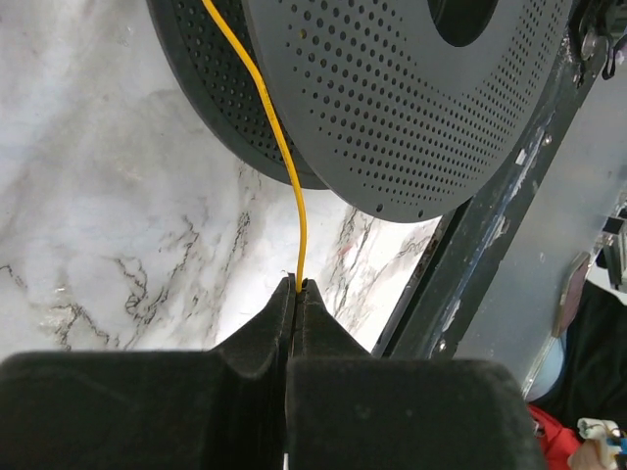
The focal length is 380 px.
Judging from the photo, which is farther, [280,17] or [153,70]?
[153,70]

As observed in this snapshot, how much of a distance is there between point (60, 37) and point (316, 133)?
3.47 inches

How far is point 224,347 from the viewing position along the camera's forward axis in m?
0.083

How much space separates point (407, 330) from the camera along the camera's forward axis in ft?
1.129

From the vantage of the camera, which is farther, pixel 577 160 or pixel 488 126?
pixel 577 160

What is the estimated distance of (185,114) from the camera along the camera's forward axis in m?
0.155

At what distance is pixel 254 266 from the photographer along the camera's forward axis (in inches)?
8.03

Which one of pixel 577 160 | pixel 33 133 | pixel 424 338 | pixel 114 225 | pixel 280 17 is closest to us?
pixel 280 17

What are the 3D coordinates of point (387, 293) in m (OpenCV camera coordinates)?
(0.056, 0.042, 0.299)

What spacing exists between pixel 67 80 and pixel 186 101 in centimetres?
4.1

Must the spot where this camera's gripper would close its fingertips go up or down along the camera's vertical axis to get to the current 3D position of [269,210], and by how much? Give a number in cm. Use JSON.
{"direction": "up", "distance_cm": 3.4}

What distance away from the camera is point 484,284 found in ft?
1.376

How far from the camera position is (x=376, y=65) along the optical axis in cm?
12.6

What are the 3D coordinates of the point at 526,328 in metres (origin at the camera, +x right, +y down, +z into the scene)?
(0.328, 0.139, 0.593)

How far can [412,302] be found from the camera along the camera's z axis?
0.345 m

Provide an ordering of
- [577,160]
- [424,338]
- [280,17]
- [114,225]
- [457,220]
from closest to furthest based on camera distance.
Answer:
[280,17] → [114,225] → [457,220] → [424,338] → [577,160]

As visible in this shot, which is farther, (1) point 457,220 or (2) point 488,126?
(1) point 457,220

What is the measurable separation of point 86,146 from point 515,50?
18.9 cm

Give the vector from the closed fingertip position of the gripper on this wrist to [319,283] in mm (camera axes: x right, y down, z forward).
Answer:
(9, 9, 94)

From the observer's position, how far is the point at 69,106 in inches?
5.07

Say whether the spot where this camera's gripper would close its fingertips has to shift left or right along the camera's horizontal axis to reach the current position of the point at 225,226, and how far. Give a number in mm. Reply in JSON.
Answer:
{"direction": "left", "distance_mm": 37}

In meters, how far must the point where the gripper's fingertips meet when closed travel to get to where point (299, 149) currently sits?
0.056

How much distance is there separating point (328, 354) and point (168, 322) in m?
0.127

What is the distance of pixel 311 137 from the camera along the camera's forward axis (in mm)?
120

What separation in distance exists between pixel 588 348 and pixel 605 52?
84.1 centimetres

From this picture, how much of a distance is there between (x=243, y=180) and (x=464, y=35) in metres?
0.115

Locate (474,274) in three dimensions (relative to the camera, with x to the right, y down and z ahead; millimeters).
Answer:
(163, 36, 393)
